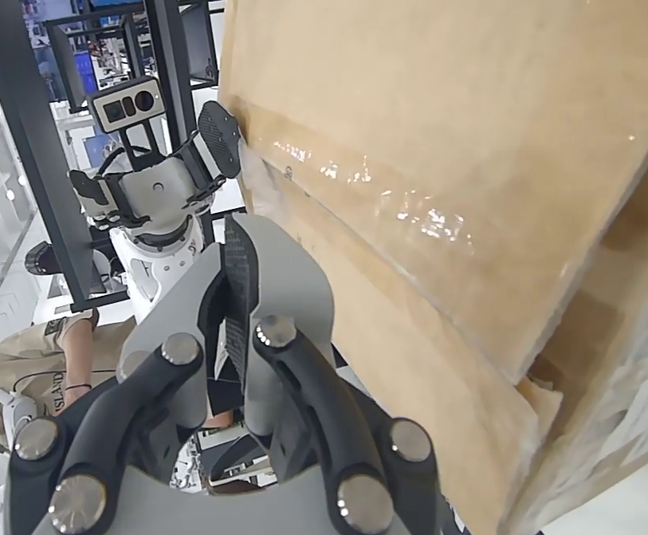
A string stretched from the surface at [396, 303] to the surface at [88, 418] would measure 13.7 centimeters.
The vector from the surface at [504, 230] to the surface at [351, 39] has a length of 9.9 centimeters.
The estimated depth of the surface at [122, 391] from the camera is 7.0 centimeters.
The depth of the surface at [351, 39] exceeds that of the surface at [88, 418] by 8.7 centimeters.
Between the surface at [396, 303] and the surface at [577, 175], the more distant from the lens is the surface at [396, 303].
As the crow flies, the surface at [122, 391] to the surface at [534, 304] is 9.5 centimeters.
